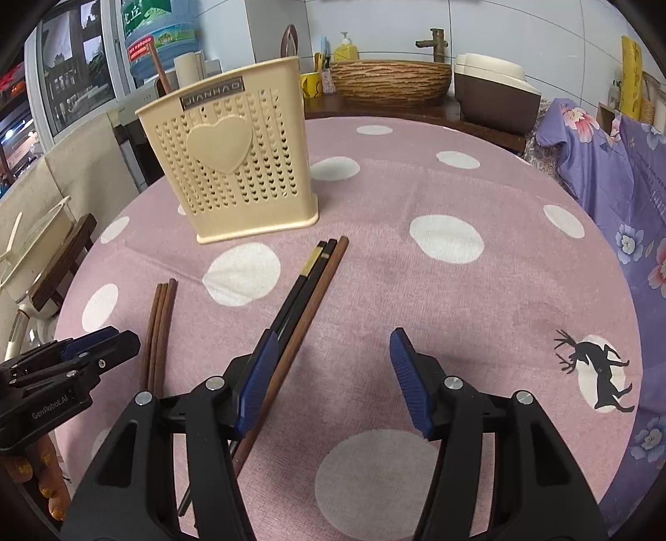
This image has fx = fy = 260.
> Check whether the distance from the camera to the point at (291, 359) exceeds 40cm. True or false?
false
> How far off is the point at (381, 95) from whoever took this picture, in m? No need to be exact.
0.57
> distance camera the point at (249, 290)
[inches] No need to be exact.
8
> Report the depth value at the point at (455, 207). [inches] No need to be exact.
10
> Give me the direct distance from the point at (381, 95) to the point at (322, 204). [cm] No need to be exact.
51
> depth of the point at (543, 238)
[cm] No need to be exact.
20
